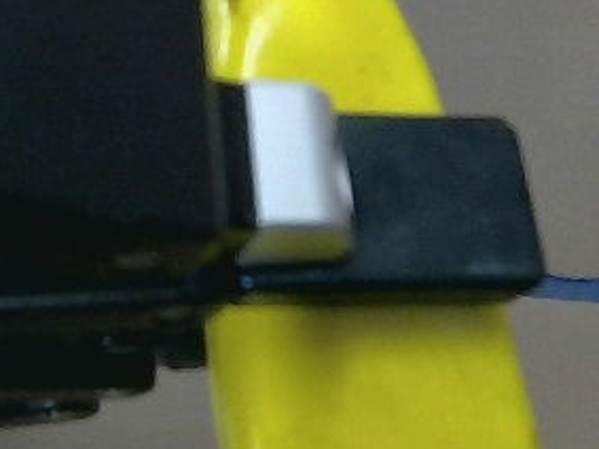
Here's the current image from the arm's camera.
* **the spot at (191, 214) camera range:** 2.9 in
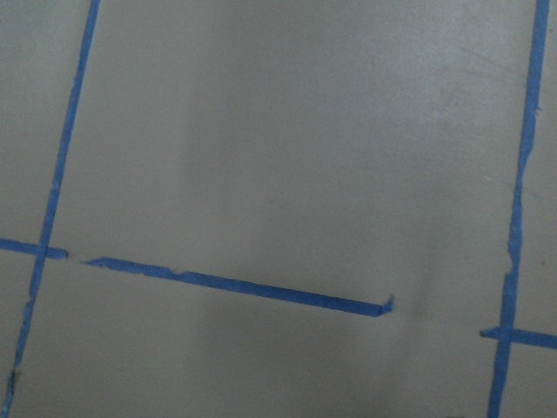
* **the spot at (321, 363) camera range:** 12.4 in
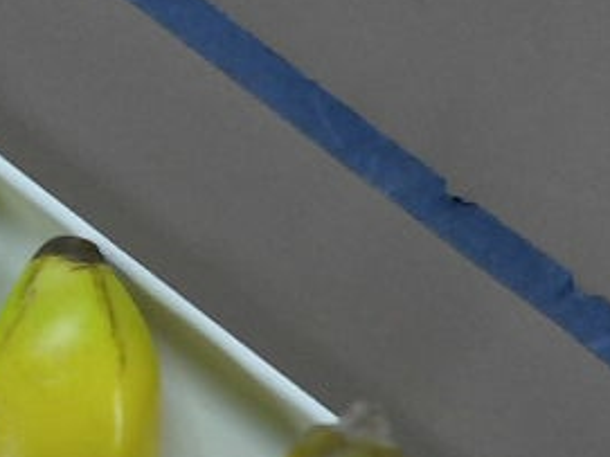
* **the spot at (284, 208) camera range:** 8.2 in
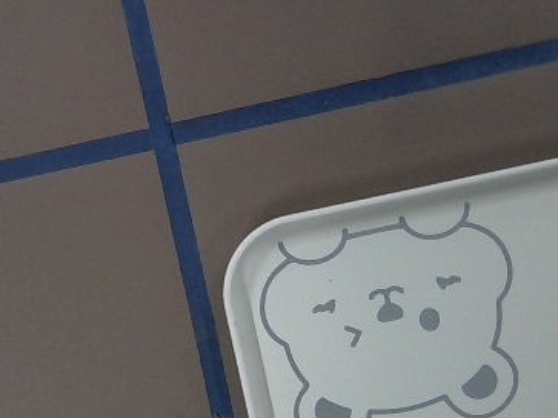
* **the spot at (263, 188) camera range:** 12.6 in
